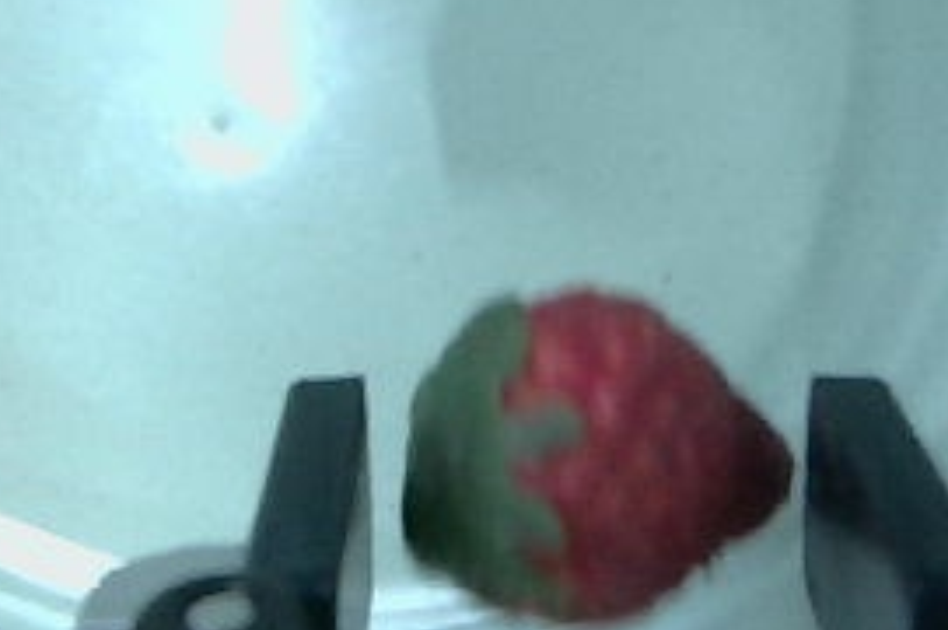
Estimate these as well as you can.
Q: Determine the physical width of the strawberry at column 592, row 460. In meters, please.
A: 0.03 meters.
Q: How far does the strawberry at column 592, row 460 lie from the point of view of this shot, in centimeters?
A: 14 centimeters.
